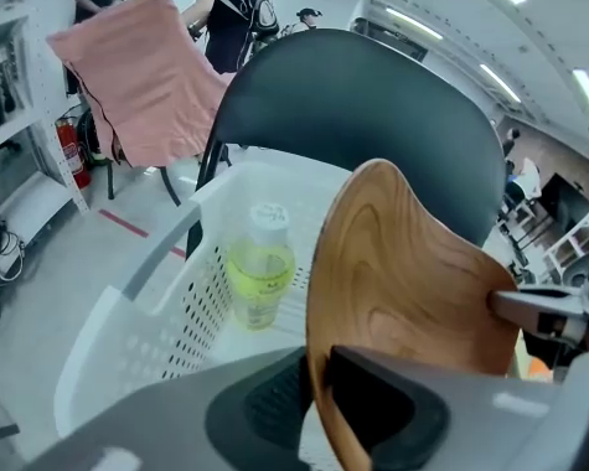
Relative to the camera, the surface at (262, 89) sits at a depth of 197 millimetres.
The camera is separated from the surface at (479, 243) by 216 millimetres.
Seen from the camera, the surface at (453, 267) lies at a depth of 129 millimetres.
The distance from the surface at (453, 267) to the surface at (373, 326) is 91 millimetres.
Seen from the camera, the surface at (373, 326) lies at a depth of 125 millimetres.
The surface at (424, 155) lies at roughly 204 millimetres from the camera.
